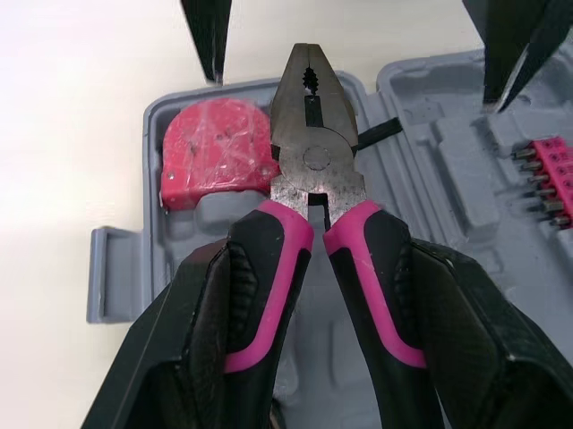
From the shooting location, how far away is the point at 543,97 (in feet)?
0.669

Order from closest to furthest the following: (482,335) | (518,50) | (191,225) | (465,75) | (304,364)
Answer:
(482,335), (518,50), (304,364), (191,225), (465,75)

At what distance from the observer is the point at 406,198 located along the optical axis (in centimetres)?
16.5

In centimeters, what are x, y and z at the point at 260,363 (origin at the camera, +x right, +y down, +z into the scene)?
(-0.6, 3.1, 7.5)

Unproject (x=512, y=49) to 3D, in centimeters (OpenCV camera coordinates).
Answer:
(5.2, -3.9, 8.0)

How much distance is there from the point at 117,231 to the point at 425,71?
0.179 metres

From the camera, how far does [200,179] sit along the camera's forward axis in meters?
0.169

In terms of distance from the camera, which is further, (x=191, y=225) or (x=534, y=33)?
(x=191, y=225)

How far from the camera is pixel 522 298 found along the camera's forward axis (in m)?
0.156

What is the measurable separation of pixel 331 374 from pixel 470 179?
0.112 metres

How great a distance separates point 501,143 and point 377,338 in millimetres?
151

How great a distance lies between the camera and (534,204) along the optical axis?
0.177 metres

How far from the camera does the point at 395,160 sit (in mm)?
173

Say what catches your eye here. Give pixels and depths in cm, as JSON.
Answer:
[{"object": "red tape measure", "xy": [214, 153], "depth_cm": 17.5}, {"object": "pliers", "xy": [314, 153], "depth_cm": 10.7}]

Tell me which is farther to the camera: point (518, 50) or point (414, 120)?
point (414, 120)

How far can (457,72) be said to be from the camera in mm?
200

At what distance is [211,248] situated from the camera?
81 mm

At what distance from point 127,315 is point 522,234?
0.609 feet
